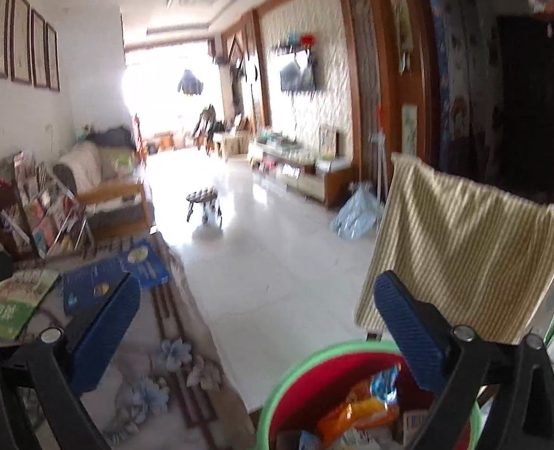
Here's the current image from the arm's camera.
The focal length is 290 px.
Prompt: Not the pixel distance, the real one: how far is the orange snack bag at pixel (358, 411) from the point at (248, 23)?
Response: 4.56 meters

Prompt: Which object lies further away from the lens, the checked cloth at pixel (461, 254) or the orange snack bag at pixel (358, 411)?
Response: the checked cloth

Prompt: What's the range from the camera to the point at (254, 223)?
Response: 2.55 meters

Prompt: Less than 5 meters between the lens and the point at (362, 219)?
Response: yes

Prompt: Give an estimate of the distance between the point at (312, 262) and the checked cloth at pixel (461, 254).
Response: 1.51 meters

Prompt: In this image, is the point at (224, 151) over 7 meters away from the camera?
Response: no

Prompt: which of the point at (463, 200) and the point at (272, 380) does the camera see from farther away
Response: the point at (272, 380)

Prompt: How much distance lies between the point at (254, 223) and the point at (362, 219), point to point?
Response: 0.94 meters

